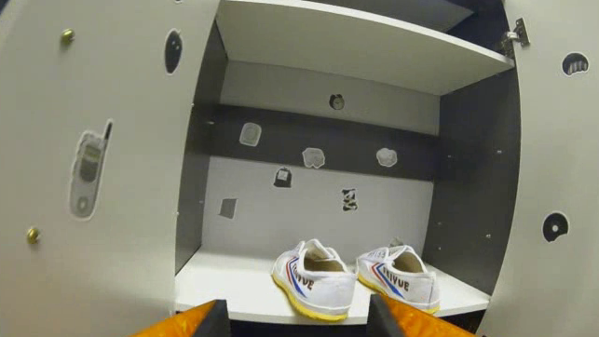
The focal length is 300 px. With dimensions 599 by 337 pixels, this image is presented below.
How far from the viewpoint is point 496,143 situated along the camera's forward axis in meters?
0.410

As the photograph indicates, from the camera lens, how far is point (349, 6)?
53.2 cm

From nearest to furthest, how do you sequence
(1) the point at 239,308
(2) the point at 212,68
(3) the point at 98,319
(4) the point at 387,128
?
(3) the point at 98,319
(1) the point at 239,308
(2) the point at 212,68
(4) the point at 387,128

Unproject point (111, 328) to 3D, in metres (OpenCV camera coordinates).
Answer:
(-0.116, 0.113, 0.132)

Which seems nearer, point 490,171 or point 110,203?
point 110,203

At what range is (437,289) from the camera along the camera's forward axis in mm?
292

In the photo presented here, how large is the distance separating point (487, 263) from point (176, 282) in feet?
1.512

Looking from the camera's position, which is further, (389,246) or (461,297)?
(389,246)

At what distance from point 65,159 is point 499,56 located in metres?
0.523

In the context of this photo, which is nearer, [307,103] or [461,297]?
[461,297]

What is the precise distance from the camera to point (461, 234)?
18.63 inches

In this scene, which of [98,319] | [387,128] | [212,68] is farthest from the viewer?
[387,128]

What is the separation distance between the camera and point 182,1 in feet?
0.604

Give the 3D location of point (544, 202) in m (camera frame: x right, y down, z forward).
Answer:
(0.317, 0.050, 0.287)

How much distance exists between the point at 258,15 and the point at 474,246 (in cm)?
53.2

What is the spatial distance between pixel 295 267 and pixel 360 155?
0.312 m

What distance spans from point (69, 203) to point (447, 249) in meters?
0.580

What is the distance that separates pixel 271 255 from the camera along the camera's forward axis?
1.794ft

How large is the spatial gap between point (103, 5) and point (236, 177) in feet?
1.503

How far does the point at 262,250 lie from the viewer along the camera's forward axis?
556mm

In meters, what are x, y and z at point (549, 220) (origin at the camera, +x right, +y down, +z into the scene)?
(0.314, 0.074, 0.272)

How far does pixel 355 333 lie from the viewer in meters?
0.575

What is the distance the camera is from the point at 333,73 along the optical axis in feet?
1.827
